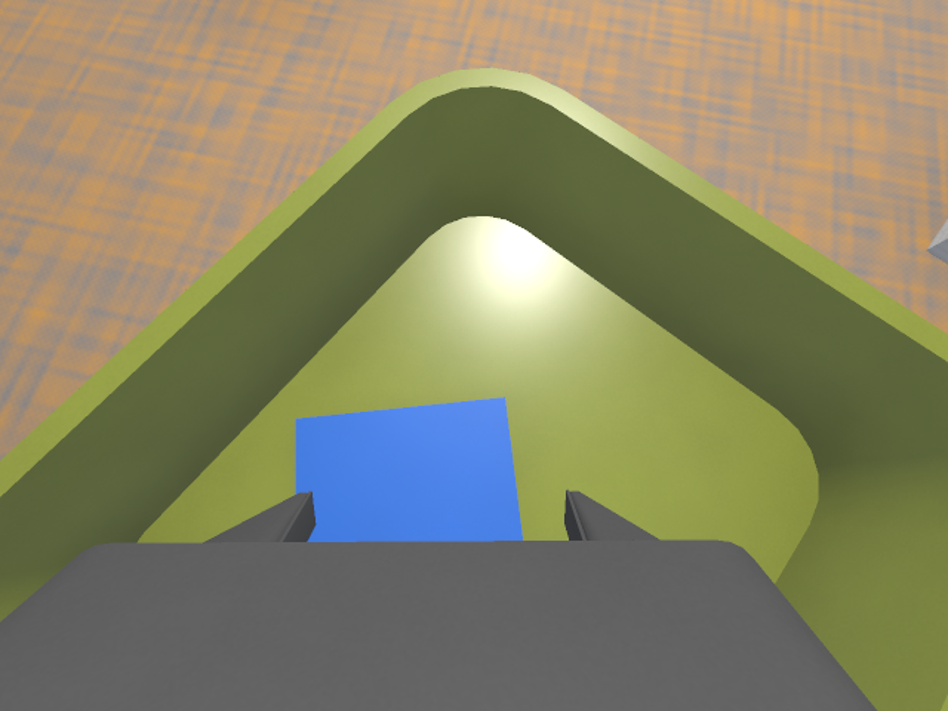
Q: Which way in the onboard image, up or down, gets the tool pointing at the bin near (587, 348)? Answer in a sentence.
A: Go up to aim at the bin.
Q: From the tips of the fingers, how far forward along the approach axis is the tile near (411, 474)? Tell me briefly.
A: 2.6 cm ahead.
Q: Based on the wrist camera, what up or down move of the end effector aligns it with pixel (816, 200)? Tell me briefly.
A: Looks like 8.2 cm up.
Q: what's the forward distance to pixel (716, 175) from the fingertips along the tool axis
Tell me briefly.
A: Around 9.7 cm forward.
